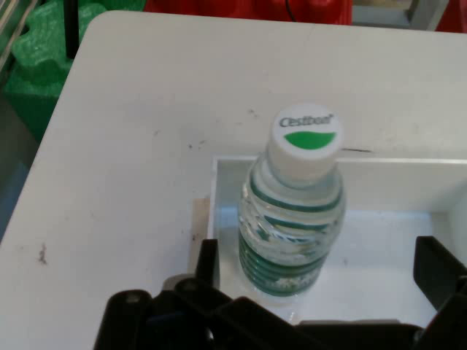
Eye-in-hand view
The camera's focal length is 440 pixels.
**Scanning the photo from top to bottom, do you reach the cap at pixel (305, 138) before the bottle at pixel (292, 202)?**
Yes

**If someone accidentally deleted half the image and the cap at pixel (305, 138) survived, which half went, right or left?**
Left

**In top-left-origin pixel coordinates, is the y of the bottle at pixel (292, 202) minus the y of the cap at pixel (305, 138) negative or positive?**
Positive

